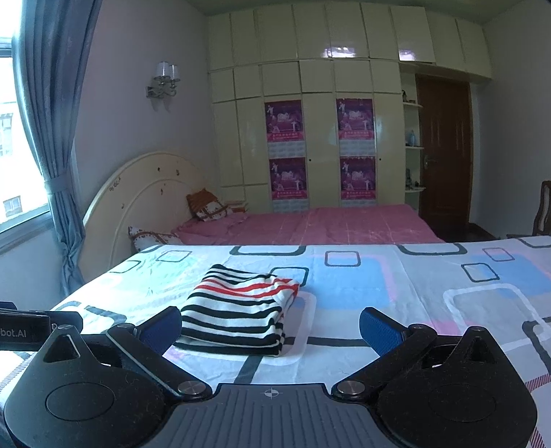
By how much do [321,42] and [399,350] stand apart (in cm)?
307.4

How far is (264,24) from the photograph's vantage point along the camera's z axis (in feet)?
7.844

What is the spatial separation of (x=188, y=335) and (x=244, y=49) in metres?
2.954

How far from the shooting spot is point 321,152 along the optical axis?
108.24 inches

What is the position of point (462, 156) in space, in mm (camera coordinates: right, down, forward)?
(2482, -942, 2900)

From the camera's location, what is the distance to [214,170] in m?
2.819

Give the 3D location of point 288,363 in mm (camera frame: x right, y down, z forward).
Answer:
(21, 223, 394)

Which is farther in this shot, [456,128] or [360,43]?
[456,128]

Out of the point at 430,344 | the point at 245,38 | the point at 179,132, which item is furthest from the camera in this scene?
the point at 245,38

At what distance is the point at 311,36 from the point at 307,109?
862 millimetres

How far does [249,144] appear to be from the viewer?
2817 millimetres

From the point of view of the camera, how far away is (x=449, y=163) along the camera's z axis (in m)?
2.952

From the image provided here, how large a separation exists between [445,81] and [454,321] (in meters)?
3.525

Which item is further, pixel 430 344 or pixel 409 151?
pixel 409 151

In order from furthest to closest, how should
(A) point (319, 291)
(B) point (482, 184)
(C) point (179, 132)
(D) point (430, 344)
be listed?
(B) point (482, 184)
(C) point (179, 132)
(A) point (319, 291)
(D) point (430, 344)

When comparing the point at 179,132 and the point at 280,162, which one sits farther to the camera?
the point at 280,162

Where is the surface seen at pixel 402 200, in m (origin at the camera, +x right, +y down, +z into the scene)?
(1.412, -0.276, 2.775)

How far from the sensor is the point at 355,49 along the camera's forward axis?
7.698ft

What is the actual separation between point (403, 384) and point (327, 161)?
2.852 m

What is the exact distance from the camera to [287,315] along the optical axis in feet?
1.734

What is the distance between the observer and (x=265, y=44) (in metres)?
2.458

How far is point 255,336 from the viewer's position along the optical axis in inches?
16.62

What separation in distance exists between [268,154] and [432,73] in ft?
7.494
